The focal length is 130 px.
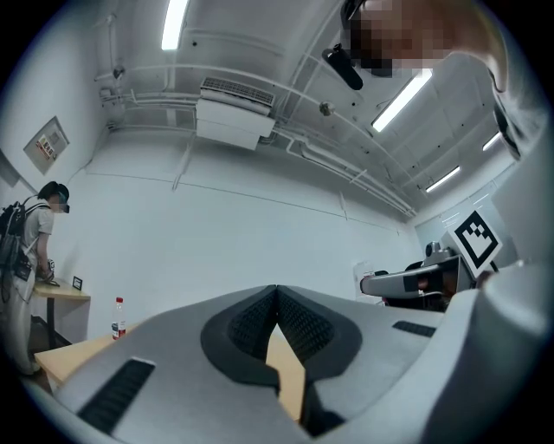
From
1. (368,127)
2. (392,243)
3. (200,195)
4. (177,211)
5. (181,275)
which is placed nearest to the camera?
(181,275)

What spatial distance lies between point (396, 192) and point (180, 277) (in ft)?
17.80

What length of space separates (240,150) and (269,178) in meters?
0.73

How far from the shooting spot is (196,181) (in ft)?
4.73

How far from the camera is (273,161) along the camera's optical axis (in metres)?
2.16

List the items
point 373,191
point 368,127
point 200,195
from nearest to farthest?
point 200,195
point 368,127
point 373,191

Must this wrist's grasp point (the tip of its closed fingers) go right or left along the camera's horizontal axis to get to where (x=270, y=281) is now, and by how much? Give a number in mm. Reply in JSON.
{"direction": "left", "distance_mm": 65}

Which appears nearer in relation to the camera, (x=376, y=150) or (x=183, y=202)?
(x=183, y=202)

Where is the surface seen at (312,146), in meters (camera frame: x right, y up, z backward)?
(0.511, 1.067, -1.669)

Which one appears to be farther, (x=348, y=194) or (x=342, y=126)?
(x=348, y=194)

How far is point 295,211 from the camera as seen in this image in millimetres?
1839

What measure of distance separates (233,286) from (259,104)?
2080mm

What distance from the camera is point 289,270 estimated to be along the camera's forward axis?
1430mm

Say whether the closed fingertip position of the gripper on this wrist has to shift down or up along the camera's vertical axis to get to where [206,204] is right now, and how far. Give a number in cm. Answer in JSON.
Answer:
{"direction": "up", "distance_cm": 25.0}

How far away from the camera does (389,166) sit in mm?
2952

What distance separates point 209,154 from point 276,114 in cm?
116.9

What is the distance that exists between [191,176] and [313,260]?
1.92 meters

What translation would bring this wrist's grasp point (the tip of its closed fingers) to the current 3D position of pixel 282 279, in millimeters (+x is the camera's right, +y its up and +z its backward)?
(64, -581, -1242)

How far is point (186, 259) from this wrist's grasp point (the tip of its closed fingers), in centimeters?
132.5

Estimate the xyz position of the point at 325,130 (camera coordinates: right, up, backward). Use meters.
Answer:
(1.011, 1.843, -2.244)

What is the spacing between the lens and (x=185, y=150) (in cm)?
148.5

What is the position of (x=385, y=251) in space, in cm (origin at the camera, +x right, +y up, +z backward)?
(247.8, -68.9, -241.1)

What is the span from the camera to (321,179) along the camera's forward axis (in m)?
2.48

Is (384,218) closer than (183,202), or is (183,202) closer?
(183,202)

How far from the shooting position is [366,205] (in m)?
2.84

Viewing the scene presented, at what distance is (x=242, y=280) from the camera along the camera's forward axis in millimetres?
1202

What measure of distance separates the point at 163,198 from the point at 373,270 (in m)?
2.90
